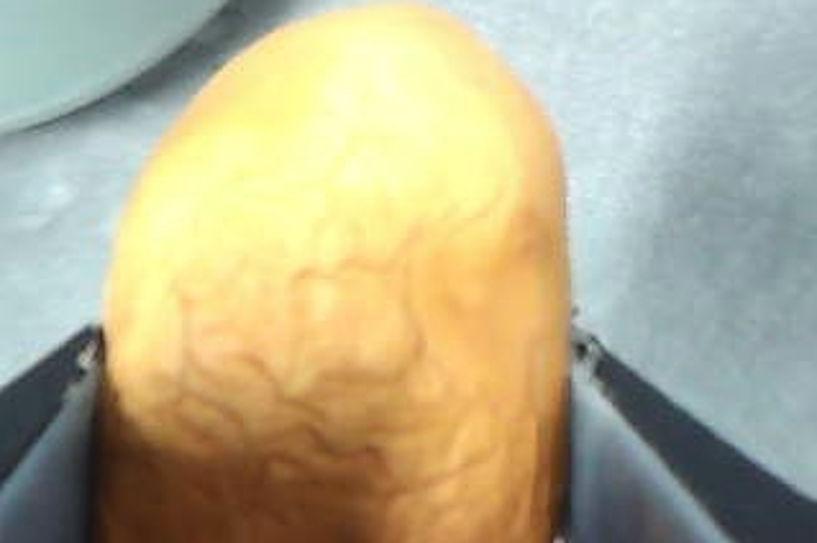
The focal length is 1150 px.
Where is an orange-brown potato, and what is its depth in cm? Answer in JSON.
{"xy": [339, 303], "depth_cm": 9.8}
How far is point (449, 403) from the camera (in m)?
0.099
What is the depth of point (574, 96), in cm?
33.6
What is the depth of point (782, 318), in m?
0.307
